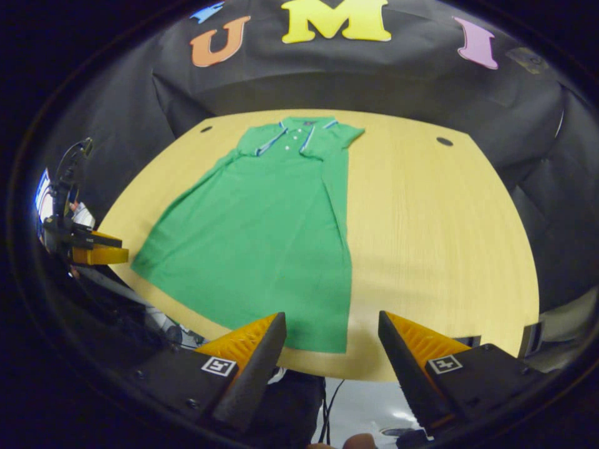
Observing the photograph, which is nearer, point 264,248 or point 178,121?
point 264,248

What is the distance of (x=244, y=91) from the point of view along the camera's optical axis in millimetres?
603

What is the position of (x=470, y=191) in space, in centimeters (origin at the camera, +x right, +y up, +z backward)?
(34.3, 8.2, -29.3)

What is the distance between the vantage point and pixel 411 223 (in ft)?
0.875

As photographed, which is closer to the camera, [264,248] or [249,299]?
[249,299]

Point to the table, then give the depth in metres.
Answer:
(443, 237), 0.242 metres

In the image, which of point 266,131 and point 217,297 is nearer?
point 217,297

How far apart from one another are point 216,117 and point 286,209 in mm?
790

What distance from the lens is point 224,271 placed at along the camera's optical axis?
0.842ft

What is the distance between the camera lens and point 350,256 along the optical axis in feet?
0.809

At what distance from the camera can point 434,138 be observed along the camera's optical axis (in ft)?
1.430

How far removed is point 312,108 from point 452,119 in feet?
1.679

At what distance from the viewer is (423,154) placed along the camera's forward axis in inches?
15.02

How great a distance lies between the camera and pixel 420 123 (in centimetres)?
51.4

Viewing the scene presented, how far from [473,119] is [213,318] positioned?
2.970 ft

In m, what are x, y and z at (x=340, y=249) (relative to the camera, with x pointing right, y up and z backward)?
(0.053, -0.037, -0.254)

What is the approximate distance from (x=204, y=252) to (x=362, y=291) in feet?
0.761

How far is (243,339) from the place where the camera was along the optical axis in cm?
10.2
